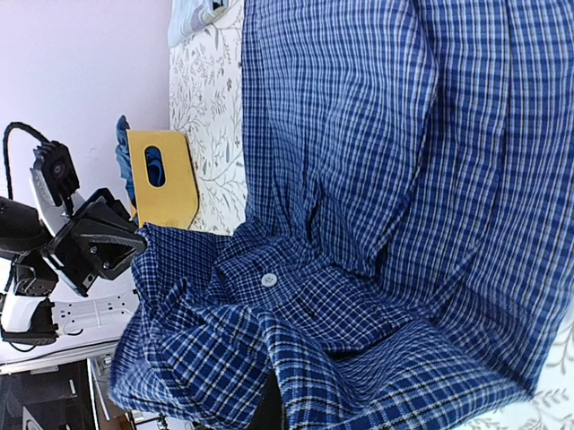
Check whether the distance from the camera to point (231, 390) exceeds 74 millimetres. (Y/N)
Y.

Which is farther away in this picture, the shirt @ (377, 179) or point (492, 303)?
shirt @ (377, 179)

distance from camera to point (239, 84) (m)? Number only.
0.342

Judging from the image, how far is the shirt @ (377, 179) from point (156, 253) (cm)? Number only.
17.4

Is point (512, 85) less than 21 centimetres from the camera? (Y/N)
Y.

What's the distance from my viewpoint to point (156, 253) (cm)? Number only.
22.7

